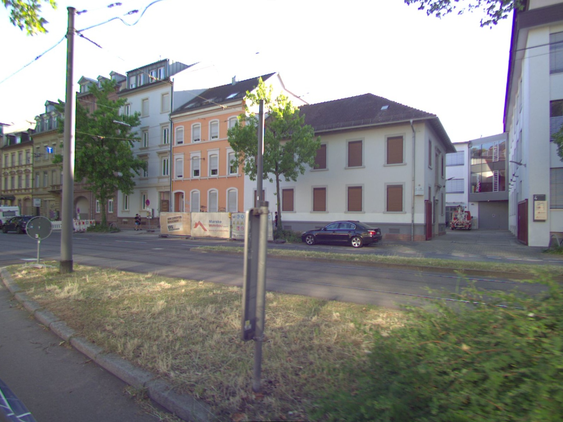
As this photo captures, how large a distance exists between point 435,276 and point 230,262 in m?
6.74

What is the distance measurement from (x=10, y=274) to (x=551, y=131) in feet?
83.2

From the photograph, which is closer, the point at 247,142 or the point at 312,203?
the point at 247,142

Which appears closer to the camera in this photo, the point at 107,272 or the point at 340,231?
the point at 107,272

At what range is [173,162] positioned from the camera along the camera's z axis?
3551cm

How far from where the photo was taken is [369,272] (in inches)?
411

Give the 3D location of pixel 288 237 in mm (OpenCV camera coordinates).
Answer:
(445, 1714, 22938)

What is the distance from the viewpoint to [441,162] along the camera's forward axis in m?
30.7

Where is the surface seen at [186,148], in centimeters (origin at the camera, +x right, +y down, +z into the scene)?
(-945, -600, 3466)

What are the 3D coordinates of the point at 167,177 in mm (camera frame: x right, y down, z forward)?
(-11905, -3390, 36247)

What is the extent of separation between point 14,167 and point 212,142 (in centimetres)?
4128

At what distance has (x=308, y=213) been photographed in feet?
90.4

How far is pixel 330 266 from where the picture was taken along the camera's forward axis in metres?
11.8

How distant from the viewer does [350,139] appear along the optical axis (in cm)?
2587

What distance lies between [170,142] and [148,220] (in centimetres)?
826

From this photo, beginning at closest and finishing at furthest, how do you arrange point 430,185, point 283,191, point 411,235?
point 411,235 < point 430,185 < point 283,191

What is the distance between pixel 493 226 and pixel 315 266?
44.0 m

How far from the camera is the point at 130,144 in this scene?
39.4m

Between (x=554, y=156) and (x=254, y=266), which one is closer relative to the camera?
(x=254, y=266)

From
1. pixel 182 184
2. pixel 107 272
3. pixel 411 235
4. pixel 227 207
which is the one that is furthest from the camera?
pixel 182 184

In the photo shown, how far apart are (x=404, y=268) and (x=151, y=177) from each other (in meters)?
32.3

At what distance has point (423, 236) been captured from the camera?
76.0ft

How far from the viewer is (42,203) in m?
49.3
